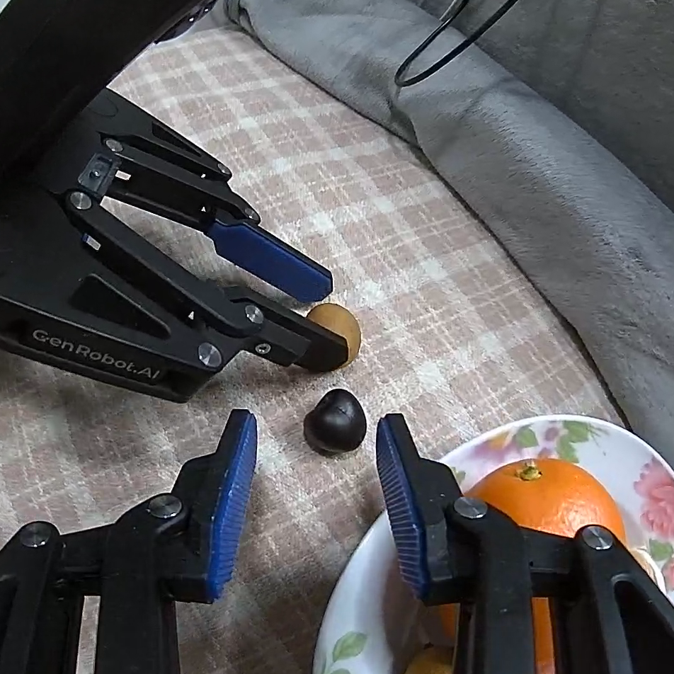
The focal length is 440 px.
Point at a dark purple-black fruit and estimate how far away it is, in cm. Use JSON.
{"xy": [337, 421], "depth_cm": 15.9}
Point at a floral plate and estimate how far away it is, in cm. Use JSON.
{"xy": [372, 629], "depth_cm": 11.6}
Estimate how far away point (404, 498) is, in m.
0.088
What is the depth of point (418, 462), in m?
0.098
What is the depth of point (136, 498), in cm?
15.2
